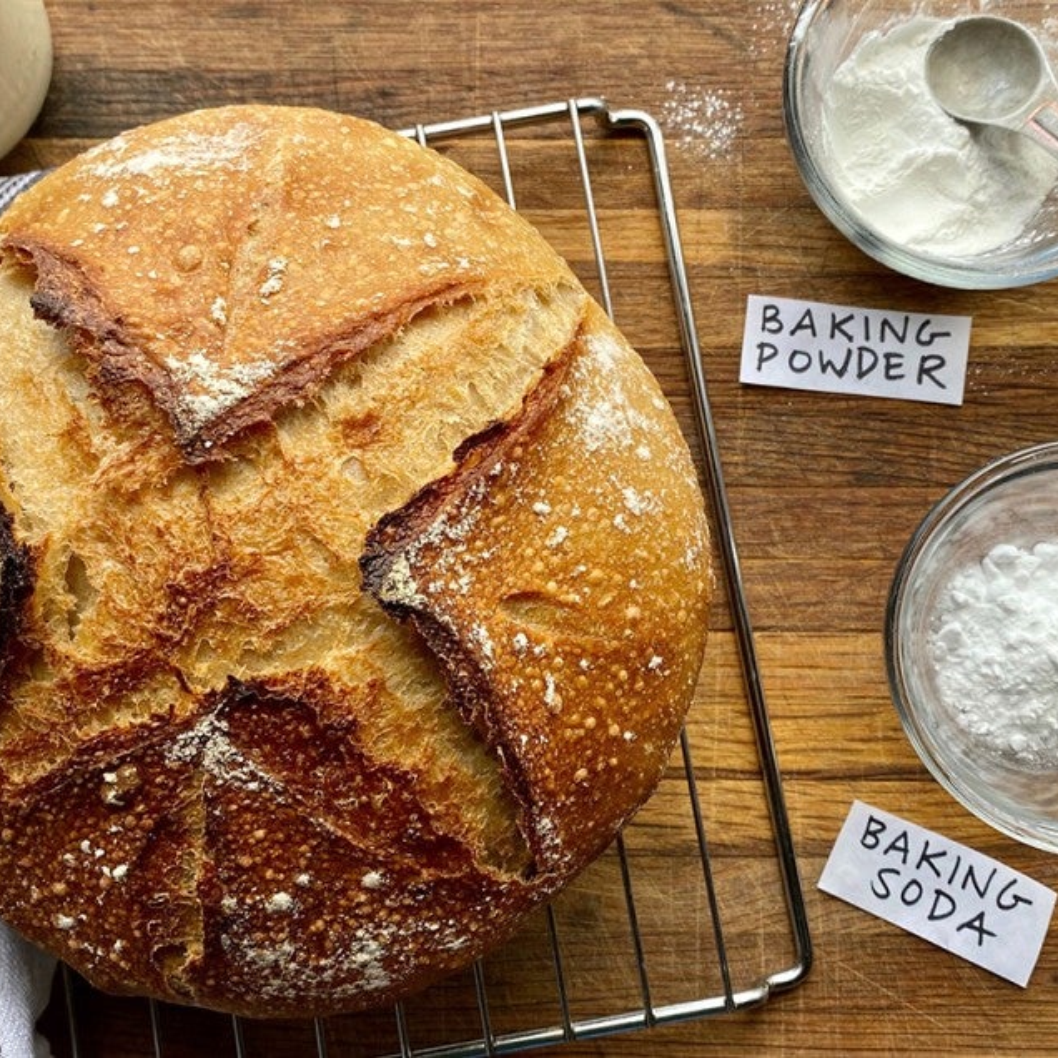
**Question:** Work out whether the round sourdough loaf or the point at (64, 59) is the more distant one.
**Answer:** point at (64, 59)

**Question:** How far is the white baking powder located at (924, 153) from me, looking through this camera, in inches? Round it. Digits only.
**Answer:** 20

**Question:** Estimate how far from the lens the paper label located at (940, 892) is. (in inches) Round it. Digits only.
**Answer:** 21

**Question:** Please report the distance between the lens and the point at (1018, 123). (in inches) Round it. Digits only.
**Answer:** 20

